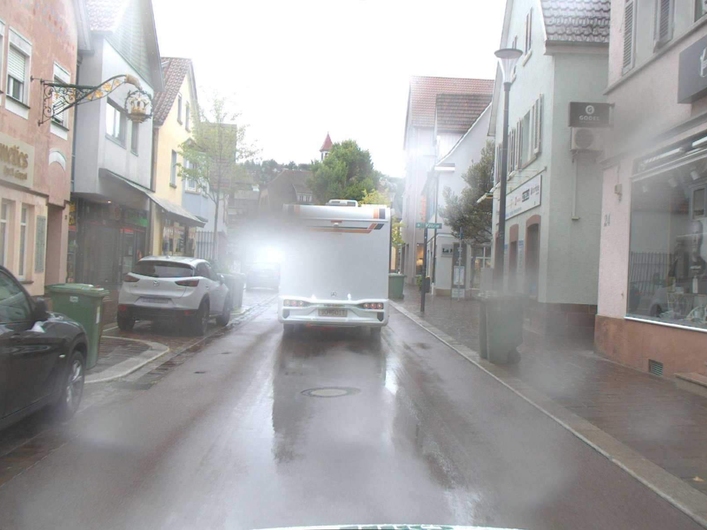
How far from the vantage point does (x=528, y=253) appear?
62.0 ft

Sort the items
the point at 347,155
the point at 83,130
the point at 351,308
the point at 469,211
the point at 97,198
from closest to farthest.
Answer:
1. the point at 351,308
2. the point at 83,130
3. the point at 97,198
4. the point at 469,211
5. the point at 347,155

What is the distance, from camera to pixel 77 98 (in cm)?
2142

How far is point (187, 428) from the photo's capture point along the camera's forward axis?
6.57m

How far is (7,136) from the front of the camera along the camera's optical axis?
53.7ft

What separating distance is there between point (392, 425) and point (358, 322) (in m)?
2.03

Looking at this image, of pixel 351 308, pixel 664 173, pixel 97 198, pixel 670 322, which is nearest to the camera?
pixel 670 322

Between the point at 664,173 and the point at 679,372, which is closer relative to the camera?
the point at 679,372

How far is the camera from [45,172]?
1881 centimetres

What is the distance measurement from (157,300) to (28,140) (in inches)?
257

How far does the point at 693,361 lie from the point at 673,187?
3.82m

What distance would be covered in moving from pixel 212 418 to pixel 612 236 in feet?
27.5

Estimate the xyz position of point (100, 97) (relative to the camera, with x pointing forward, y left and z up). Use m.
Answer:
(18.49, 6.55, 4.14)

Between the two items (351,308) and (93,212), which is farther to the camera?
(93,212)

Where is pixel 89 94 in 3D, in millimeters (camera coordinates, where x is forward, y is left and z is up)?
(21553, 7961, 4904)

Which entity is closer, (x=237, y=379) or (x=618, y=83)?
(x=237, y=379)

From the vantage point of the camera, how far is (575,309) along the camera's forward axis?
53.6ft

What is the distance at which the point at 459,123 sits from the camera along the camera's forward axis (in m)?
41.0

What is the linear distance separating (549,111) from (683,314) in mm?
7644

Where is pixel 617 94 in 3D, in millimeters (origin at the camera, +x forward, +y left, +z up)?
(12652, -4694, 2902)

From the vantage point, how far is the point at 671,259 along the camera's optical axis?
37.8ft

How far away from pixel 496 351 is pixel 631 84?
4920 mm

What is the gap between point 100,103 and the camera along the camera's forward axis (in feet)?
70.9
